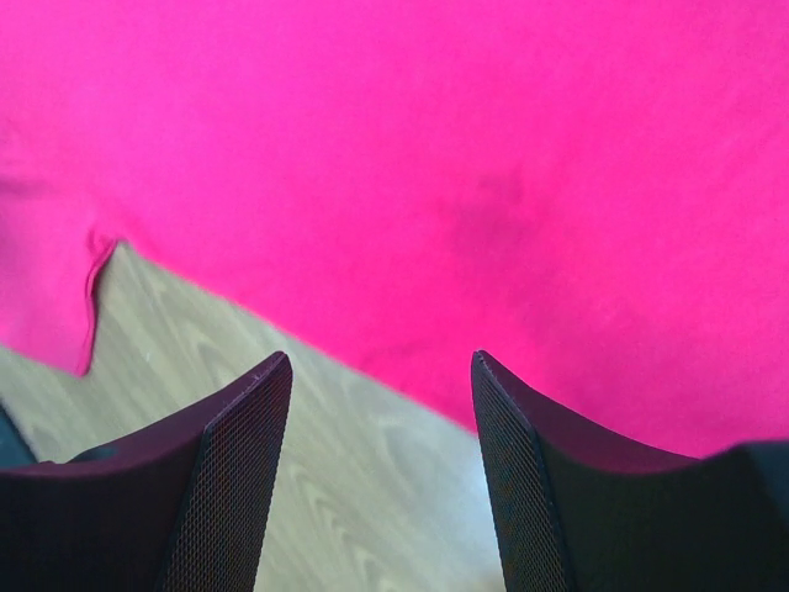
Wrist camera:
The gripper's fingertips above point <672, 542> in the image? Yes.
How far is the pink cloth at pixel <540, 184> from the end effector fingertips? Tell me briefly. Around 14.1 cm, I'd say.
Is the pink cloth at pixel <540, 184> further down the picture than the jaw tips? No.
